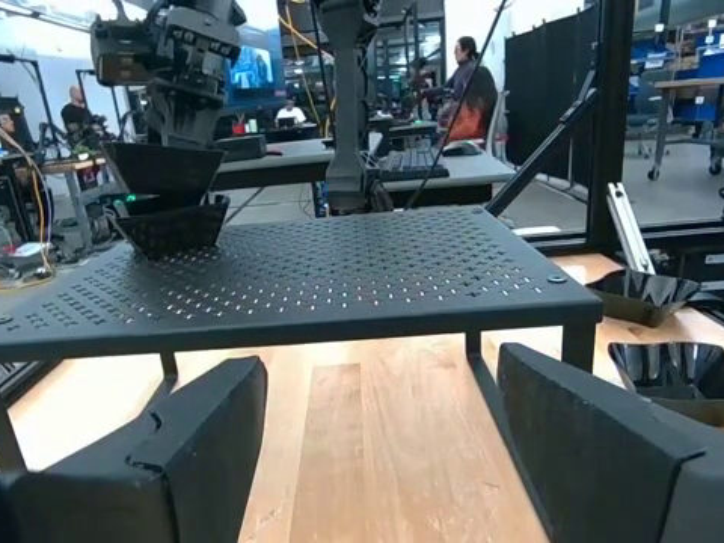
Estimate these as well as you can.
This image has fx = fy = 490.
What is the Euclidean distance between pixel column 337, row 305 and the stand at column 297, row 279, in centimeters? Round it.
Approximately 5 centimeters.

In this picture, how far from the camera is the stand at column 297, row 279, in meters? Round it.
The depth is 0.30 meters.

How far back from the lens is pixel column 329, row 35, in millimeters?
Roughly 675 millimeters.

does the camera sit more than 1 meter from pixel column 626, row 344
No.

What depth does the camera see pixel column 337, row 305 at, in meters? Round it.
The camera is 0.25 meters from pixel column 337, row 305.

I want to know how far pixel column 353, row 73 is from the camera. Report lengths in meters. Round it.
Estimated at 0.68 meters.

